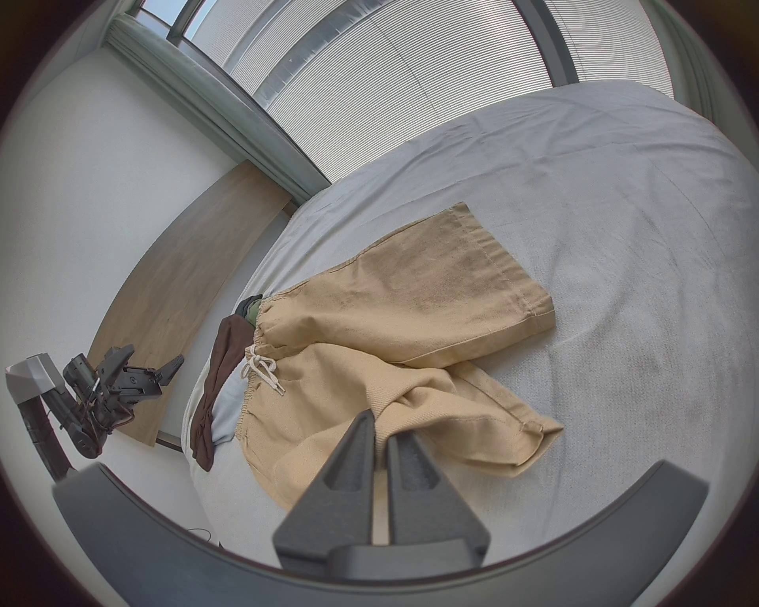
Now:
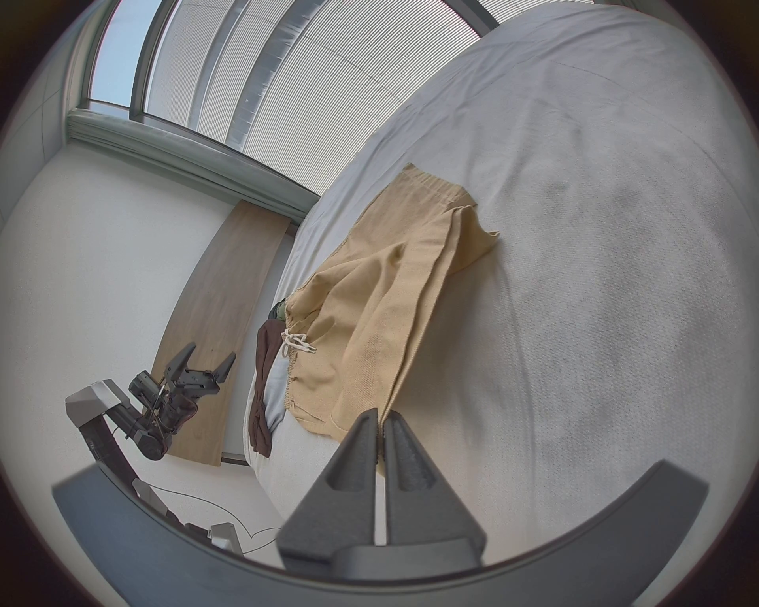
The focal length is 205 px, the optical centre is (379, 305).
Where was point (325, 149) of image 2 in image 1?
[353, 137]
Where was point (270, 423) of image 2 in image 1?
[216, 438]
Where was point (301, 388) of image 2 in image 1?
[258, 429]
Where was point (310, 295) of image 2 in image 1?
[290, 332]
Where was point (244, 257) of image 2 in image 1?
[231, 223]
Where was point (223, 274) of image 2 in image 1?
[202, 237]
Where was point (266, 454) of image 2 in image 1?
[206, 468]
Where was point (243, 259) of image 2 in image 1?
[228, 226]
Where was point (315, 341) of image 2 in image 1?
[285, 381]
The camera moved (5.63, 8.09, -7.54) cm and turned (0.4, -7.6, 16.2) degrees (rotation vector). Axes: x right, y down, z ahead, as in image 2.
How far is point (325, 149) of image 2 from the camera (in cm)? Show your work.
In image 1: (353, 137)
Lens distortion: too large to triangulate
Depth by eye ≈ 102.3 cm
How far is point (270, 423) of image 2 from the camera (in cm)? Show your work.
In image 1: (216, 438)
Lens distortion: too large to triangulate
Depth by eye ≈ 44.1 cm
